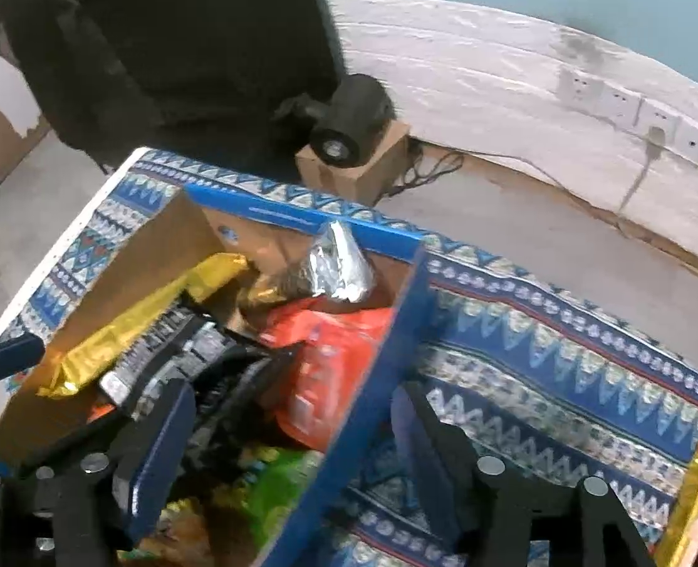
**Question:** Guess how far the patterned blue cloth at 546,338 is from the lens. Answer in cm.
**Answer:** 27.9 cm

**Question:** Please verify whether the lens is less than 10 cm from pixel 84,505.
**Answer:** Yes

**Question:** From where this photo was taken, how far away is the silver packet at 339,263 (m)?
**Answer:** 0.253 m

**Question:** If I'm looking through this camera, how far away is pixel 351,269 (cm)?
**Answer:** 25.1 cm

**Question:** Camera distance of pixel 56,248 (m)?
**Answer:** 0.449 m

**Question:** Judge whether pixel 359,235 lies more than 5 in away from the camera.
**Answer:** Yes

